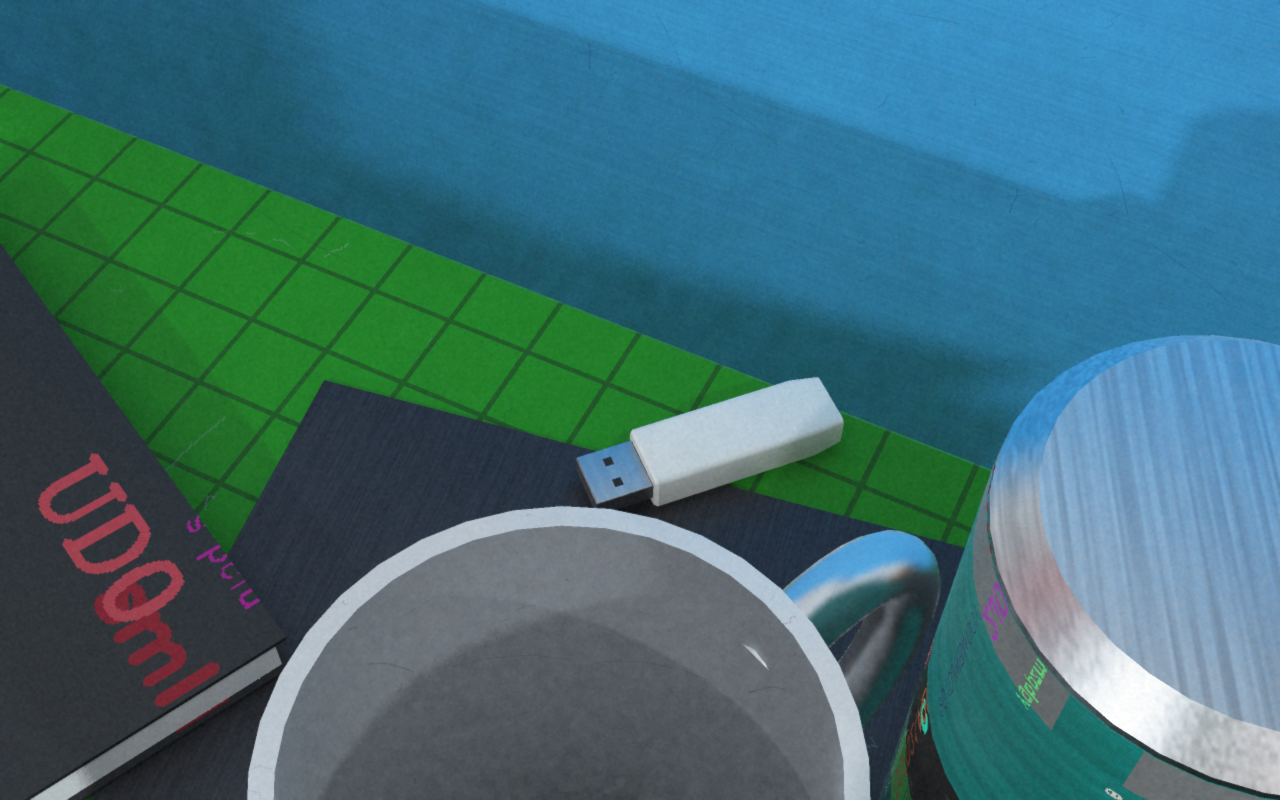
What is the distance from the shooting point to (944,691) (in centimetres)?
17.2

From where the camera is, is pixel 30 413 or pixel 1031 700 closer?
pixel 1031 700

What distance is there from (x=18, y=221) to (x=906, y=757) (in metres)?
0.25

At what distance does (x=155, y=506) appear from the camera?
0.959 ft

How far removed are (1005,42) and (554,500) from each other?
234mm

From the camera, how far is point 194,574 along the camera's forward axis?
28.3 centimetres

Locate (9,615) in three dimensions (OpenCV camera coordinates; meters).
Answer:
(-0.114, 0.039, 0.278)

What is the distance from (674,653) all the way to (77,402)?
0.495ft

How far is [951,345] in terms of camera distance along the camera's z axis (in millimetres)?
567

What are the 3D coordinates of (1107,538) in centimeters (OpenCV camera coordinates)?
(4.4, 1.3, 14.6)

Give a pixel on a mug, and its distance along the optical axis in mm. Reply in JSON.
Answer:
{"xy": [594, 668], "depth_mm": 230}

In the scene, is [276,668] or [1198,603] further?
[276,668]

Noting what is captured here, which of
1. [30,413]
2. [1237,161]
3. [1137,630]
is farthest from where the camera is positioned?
[1237,161]

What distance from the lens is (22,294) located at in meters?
0.32

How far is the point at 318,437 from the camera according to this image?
31.6 cm

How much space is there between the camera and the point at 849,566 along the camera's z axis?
208 millimetres

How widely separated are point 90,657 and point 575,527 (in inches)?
4.71

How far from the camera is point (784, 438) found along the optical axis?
0.31 metres
